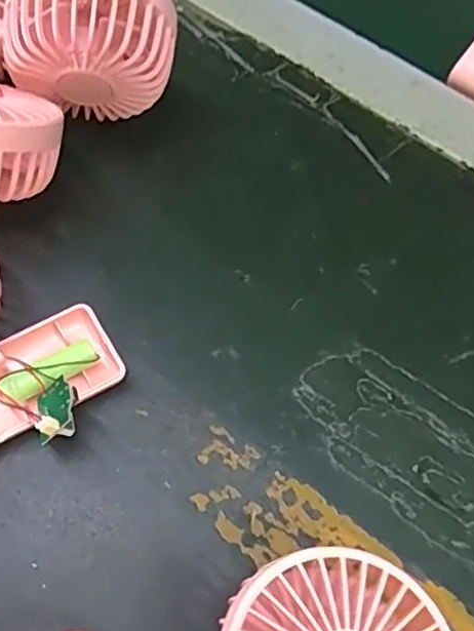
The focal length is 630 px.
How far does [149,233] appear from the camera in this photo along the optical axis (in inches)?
13.56

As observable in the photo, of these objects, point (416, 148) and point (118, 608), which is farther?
point (416, 148)

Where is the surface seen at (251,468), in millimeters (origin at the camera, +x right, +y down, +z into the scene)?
(6, 74, 298)

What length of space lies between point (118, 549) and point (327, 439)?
0.370ft

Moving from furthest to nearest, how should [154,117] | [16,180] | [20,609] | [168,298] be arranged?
[154,117], [168,298], [16,180], [20,609]

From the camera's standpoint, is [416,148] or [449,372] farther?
[416,148]

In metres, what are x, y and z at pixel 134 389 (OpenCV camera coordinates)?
(-0.051, 0.037, 0.305)

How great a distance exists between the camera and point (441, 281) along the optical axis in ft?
1.17

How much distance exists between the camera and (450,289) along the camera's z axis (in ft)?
1.16

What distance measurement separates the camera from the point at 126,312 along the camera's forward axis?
32.2 centimetres

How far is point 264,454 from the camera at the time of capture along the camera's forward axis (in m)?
0.30

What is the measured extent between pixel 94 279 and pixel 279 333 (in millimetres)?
100

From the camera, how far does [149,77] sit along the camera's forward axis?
1.103 ft

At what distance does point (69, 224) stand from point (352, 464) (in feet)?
0.63

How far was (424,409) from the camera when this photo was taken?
0.32 m

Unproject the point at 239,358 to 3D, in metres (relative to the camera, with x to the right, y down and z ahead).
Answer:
(0.000, 0.023, 0.322)

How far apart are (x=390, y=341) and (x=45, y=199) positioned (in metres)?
0.20

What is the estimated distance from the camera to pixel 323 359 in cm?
32.7

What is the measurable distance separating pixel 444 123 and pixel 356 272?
10.6cm

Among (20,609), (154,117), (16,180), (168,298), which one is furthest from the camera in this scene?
(154,117)

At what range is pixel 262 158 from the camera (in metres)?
0.37

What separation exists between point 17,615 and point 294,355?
180 mm
